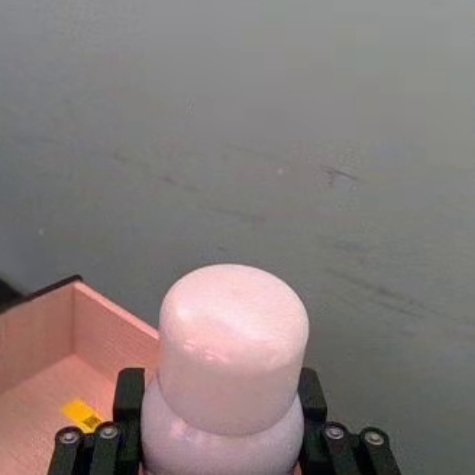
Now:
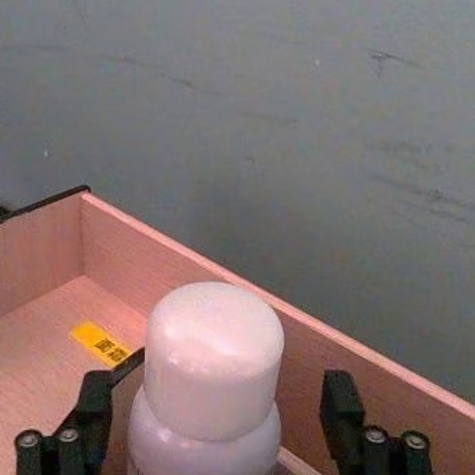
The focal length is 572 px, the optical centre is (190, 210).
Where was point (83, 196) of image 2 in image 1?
[75, 285]
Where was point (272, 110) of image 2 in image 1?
[243, 209]
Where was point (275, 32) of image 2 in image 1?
[244, 145]
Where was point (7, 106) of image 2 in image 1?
[7, 188]
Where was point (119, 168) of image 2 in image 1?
[108, 250]
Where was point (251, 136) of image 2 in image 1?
[224, 230]
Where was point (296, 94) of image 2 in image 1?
[262, 197]
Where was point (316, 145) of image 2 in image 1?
[280, 241]
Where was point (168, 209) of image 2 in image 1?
[152, 289]
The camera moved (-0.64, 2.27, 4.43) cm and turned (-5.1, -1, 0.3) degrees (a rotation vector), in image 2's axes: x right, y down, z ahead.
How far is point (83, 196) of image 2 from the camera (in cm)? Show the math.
In image 1: (75, 285)
Lens distortion: small
Corrected for the turn = (75, 285) rotated by (5.1, 1, -0.3) degrees = (86, 234)
Disparity in y = 234 - 196 = 38 px
Pixels from centre = 234 - 210 = 24 px
Depth = (focal length · move down - pixels from centre · move ahead) / disparity = (572 · 2.27 - 24 · 4.43) / 38 = (1298.44 - 106.32) / 38 = 1192.12 / 38 = 31.4 cm
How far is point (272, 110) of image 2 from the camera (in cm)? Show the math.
In image 1: (243, 209)
Lens distortion: small
Corrected for the turn = (243, 209) rotated by (5.1, 1, -0.3) degrees = (253, 158)
Disparity in y = 158 - 110 = 48 px
Pixels from centre = 158 - 210 = -52 px
Depth = (focal length · move down - pixels from centre · move ahead) / disparity = (572 · 2.27 - (-52) · 4.43) / 48 = (1298.44 - (-230.36)) / 48 = 1528.8 / 48 = 31.8 cm
